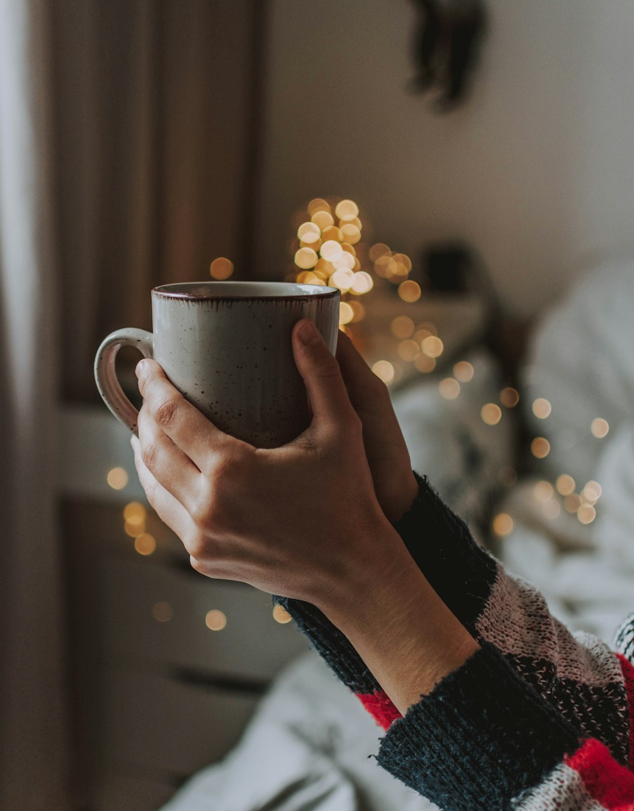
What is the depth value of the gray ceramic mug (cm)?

Approximately 49.5 centimetres.

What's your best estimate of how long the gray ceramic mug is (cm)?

Maybe 11.5 centimetres.

